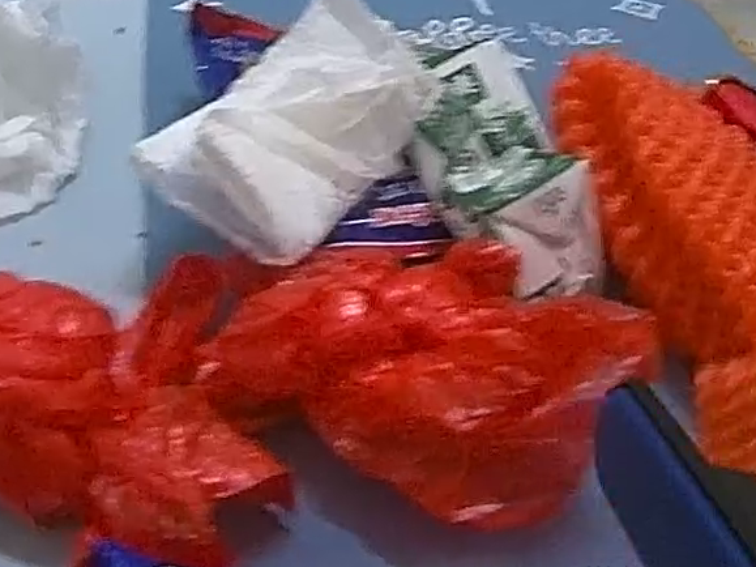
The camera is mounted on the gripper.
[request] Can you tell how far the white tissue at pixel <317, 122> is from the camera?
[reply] roughly 256 millimetres
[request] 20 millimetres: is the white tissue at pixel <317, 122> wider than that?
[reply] yes
